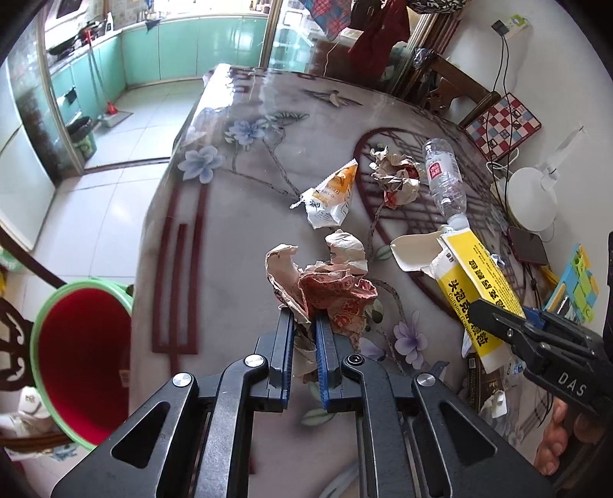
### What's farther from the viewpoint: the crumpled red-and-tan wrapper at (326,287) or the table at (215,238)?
table

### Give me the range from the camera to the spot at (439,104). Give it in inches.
28.7

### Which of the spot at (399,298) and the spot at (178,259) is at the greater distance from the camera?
spot at (399,298)

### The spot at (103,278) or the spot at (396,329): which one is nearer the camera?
spot at (396,329)

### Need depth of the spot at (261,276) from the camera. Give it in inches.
8.1

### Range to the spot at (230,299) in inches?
7.5

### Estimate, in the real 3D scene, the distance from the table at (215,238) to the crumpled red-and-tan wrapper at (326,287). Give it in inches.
5.5

